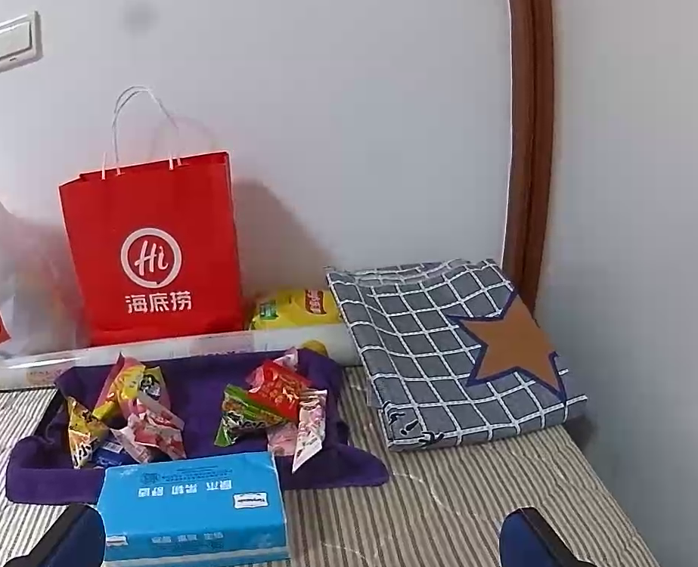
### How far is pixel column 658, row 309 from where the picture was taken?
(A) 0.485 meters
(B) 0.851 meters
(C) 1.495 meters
A

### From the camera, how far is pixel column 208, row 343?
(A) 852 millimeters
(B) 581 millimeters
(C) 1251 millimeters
B

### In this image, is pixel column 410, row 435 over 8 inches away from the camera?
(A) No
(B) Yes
B

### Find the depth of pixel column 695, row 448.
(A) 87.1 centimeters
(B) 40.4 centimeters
B

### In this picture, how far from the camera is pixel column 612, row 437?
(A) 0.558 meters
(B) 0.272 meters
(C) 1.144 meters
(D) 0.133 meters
A

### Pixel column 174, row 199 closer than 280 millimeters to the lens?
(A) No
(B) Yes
A

